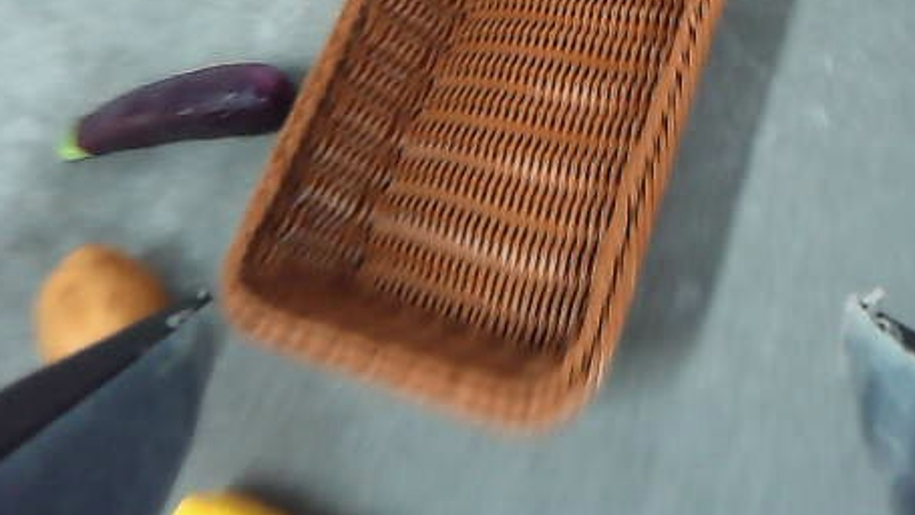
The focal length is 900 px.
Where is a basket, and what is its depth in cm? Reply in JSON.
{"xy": [443, 236], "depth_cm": 44.1}
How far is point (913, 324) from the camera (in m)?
0.366
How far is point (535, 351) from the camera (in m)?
0.392
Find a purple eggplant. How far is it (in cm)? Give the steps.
Position in the image: (234, 97)
Edges: (171, 78), (180, 139)
Size in pixels = √((180 - 171)² + (139 - 78)²) = 62 px
Real size ≈ 3.5 cm
Distance = focal length × real size / size in pixels = 900 × 3.5 / 62 = 50.8 cm
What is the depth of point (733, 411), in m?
0.375
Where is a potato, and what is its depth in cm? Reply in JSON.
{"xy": [99, 288], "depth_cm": 44.7}
